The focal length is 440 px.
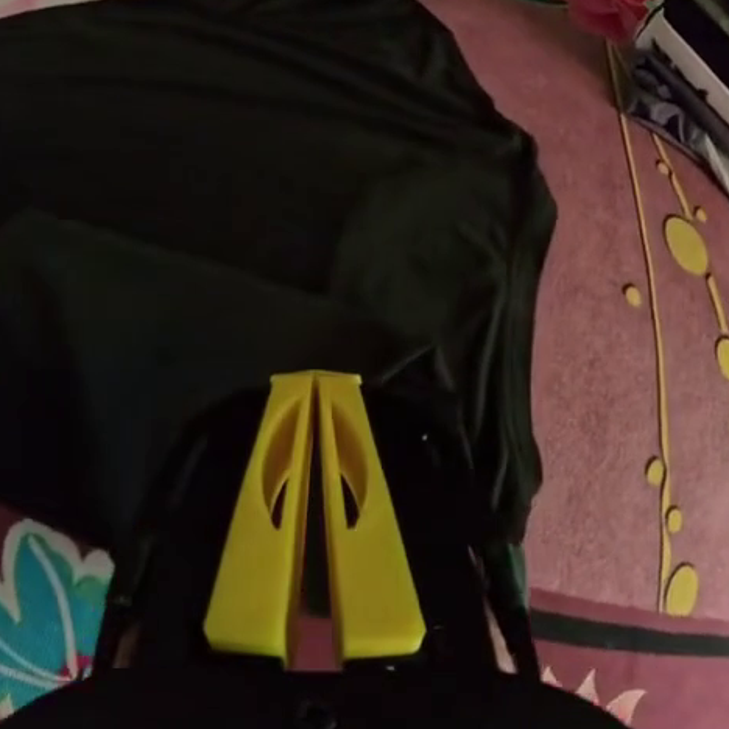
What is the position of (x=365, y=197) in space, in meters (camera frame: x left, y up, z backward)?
(-0.002, 0.119, -0.299)

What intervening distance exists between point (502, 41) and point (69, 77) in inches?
18.19

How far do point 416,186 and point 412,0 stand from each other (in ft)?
0.945

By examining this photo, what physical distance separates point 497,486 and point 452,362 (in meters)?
0.081

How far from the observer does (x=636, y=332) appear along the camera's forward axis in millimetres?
309

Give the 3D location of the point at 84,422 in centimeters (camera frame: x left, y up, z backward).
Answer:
(17.1, -3.5, -23.0)

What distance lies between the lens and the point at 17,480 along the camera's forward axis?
215 mm

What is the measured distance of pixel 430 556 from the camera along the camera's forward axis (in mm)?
71

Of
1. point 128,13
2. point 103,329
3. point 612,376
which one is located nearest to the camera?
point 103,329

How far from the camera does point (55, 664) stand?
191 mm

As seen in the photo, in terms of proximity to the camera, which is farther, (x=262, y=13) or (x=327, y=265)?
(x=262, y=13)

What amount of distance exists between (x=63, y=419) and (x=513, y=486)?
0.926ft

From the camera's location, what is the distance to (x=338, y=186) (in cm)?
29.9

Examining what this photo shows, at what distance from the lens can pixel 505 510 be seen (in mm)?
247

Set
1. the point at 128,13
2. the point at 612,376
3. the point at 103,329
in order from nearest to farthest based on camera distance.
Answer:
the point at 103,329 < the point at 612,376 < the point at 128,13

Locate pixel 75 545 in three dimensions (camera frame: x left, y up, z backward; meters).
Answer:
(0.174, -0.111, -0.212)

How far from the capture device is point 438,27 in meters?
0.381

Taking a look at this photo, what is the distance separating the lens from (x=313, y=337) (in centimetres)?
26.3

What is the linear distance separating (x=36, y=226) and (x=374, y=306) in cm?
26.1

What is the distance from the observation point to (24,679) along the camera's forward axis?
0.183 m

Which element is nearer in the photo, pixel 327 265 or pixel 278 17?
pixel 327 265

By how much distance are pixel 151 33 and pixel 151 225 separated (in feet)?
0.856

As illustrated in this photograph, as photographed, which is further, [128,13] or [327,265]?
[128,13]
